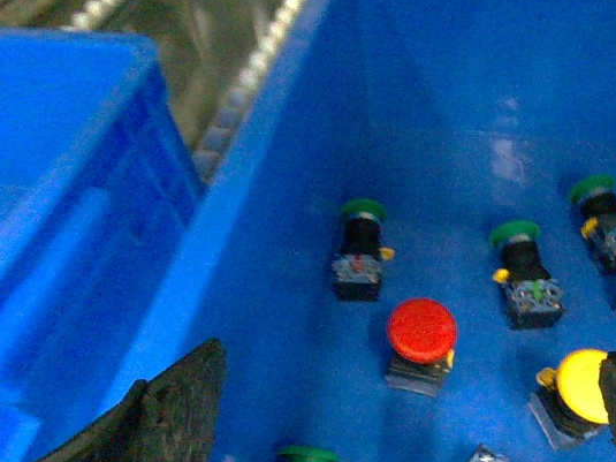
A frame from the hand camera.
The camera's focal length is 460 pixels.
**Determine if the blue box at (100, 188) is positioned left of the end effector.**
Yep

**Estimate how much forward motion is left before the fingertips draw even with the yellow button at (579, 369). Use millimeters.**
108

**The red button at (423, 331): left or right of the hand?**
right

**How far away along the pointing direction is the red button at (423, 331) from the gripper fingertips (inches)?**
5.5

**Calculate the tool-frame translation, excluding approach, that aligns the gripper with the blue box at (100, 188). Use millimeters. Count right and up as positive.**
[-152, -20]

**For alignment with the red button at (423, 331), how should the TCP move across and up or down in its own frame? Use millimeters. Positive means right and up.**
[24, -107]

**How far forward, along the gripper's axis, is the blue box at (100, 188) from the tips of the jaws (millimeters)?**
153

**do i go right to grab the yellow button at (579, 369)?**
Yep

